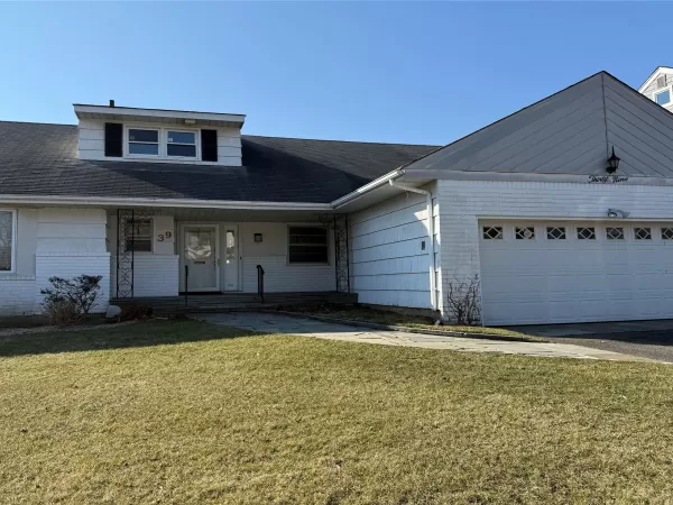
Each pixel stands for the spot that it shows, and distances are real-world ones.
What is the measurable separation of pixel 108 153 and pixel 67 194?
2.92 m

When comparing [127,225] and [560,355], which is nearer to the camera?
[560,355]

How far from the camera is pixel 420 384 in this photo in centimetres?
525

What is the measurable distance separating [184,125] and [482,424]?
13.4 m

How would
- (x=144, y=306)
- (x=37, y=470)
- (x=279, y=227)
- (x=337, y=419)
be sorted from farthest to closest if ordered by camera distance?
1. (x=279, y=227)
2. (x=144, y=306)
3. (x=337, y=419)
4. (x=37, y=470)

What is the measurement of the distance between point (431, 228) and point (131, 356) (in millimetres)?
6067

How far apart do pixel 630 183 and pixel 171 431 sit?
36.1ft

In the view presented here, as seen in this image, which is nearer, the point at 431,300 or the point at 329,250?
the point at 431,300

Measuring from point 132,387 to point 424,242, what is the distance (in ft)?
22.7

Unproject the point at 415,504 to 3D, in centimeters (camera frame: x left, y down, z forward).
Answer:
(-46, 146, 309)

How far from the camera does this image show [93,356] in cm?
710

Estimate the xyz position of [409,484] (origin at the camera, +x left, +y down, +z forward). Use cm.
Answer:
(-45, 143, 328)

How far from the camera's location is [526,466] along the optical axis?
11.5 feet

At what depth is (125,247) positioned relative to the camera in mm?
14099

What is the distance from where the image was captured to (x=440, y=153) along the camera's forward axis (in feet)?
33.8

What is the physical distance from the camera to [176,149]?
15366 mm

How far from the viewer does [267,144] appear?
1803 cm

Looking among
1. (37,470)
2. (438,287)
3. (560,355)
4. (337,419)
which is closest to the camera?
(37,470)

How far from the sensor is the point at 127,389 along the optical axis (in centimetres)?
525

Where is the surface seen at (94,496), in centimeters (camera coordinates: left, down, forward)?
(144, 145, 318)

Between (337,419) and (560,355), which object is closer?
(337,419)

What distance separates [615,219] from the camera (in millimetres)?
11267

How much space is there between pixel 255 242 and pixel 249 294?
5.44ft
